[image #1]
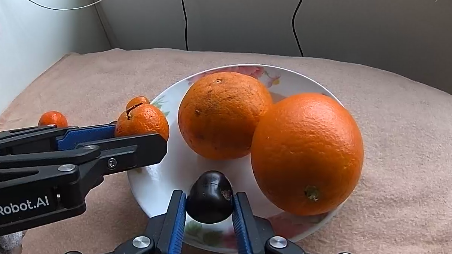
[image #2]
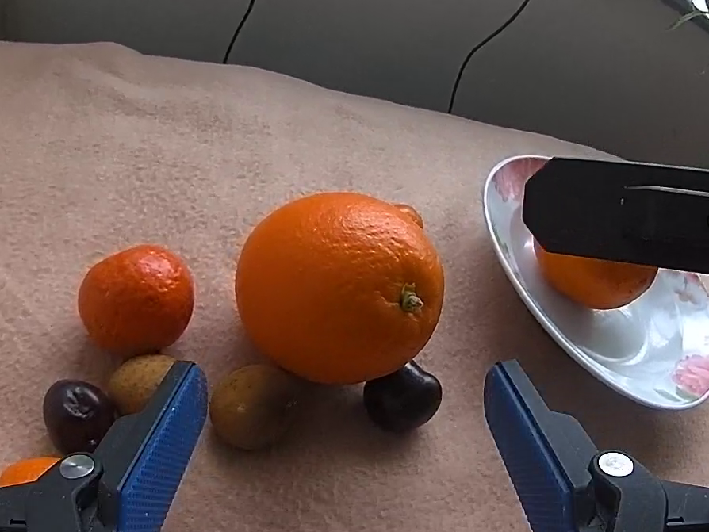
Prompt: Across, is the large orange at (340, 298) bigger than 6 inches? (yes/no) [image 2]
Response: no

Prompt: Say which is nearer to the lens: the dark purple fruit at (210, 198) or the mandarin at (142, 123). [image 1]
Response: the dark purple fruit

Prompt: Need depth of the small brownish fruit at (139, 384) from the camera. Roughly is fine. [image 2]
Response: about 5 inches

